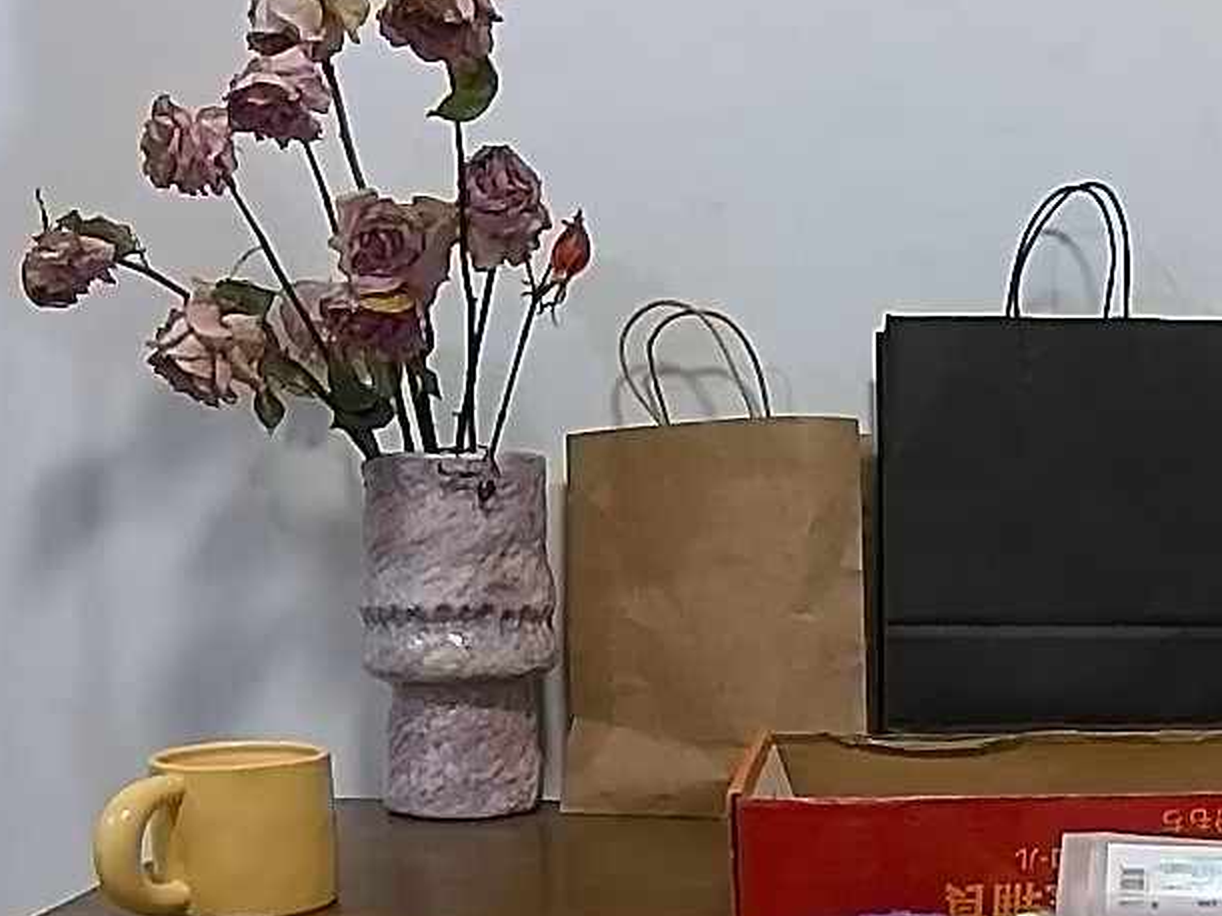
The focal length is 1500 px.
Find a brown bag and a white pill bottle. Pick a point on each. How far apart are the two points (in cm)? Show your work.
Brown bag: at (711, 611), depth ~ 98.8 cm
White pill bottle: at (1161, 891), depth ~ 53.9 cm
Offset in the image plane ~ 22.9 cm
Depth offset = 98.8 - 53.9 = 44.9 cm
Straight-line distance = sqrt(offset in the image plane**2 + depth offset**2) = sqrt(22.9**2 + 44.9**2) = 50.4 cm
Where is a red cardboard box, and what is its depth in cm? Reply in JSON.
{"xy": [911, 871], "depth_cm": 60.7}
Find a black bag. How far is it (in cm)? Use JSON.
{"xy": [1071, 531], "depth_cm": 93.4}
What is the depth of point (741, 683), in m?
0.980
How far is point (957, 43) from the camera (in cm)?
101.7
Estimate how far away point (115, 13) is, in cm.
103.4
